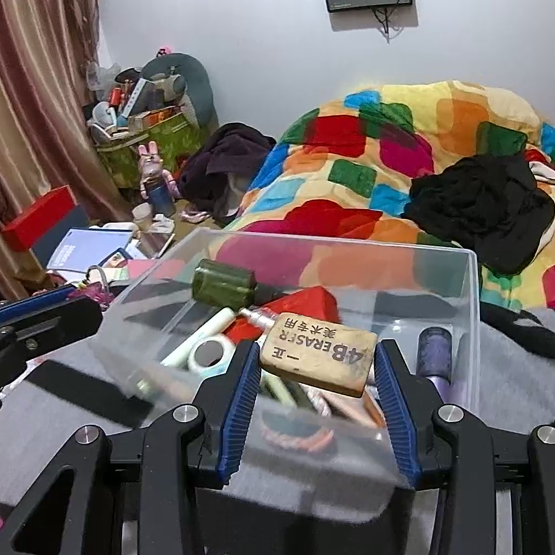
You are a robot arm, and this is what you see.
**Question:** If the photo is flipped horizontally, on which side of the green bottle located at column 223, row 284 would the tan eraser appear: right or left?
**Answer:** left

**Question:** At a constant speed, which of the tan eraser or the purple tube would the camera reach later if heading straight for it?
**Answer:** the purple tube

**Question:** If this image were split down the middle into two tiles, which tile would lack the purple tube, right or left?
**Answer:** left

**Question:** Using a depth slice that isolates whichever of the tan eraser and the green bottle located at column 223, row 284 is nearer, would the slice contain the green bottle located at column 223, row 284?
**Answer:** no

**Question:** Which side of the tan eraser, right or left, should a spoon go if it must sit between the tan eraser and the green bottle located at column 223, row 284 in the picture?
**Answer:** left

